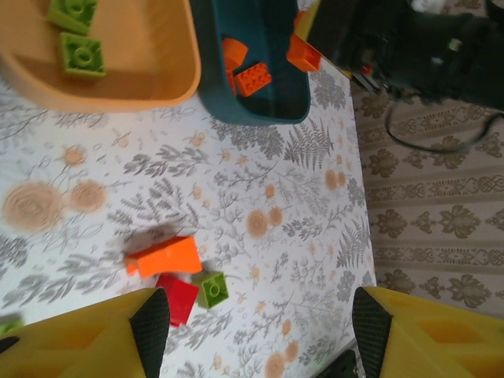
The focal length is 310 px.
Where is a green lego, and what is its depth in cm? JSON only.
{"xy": [81, 51], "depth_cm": 26.6}
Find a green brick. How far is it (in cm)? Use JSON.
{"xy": [213, 285], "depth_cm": 34.0}
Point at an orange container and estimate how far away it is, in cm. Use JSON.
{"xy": [147, 37], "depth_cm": 33.1}
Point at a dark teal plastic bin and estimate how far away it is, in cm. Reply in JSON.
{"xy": [261, 24], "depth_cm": 47.2}
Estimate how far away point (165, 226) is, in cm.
33.2
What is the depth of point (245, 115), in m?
0.350
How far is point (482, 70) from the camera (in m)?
0.203
